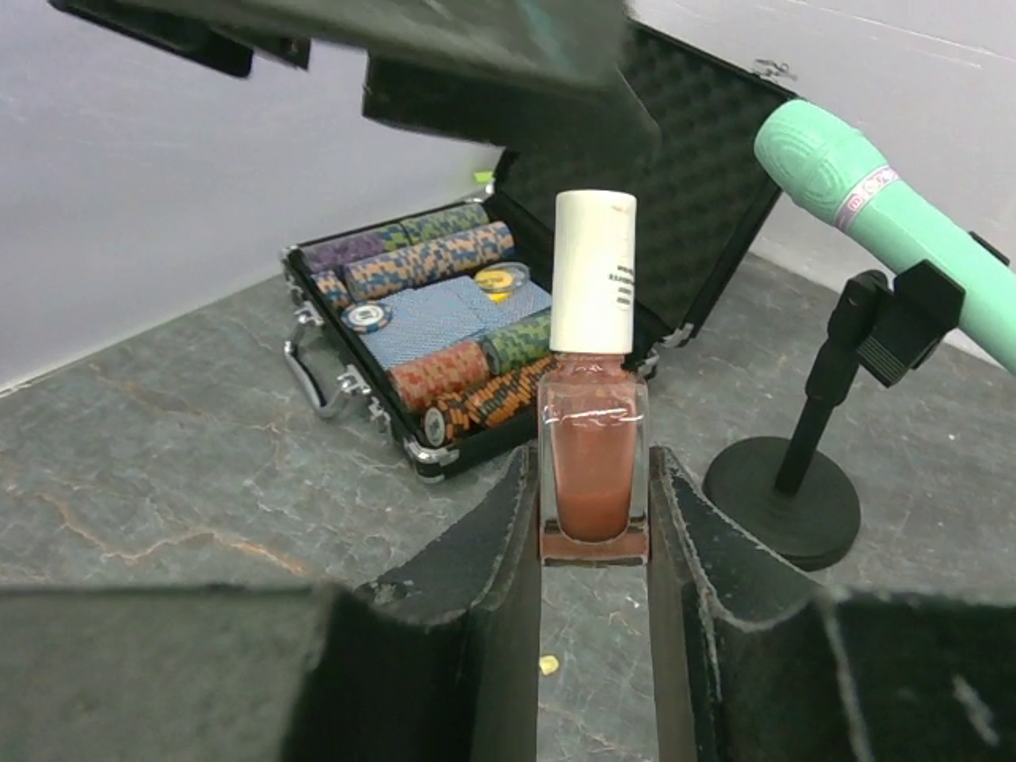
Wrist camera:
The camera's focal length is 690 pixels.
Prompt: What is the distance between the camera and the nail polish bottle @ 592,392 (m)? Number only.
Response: 0.123

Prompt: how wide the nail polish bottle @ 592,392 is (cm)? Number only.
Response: 1.8

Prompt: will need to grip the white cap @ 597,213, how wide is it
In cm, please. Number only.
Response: 1.5

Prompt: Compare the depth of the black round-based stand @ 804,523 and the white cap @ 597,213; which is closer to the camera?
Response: white cap

